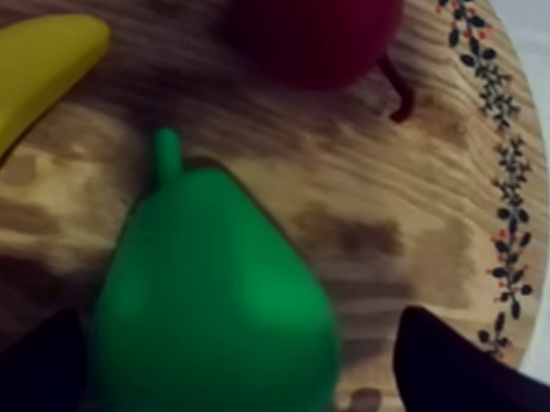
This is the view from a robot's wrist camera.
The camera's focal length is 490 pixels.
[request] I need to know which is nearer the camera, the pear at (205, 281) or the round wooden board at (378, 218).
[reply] the pear
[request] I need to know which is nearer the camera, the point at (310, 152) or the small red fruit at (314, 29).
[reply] the small red fruit at (314, 29)
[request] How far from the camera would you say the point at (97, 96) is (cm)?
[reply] 13.3cm
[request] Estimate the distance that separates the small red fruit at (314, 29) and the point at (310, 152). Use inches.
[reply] 1.9in
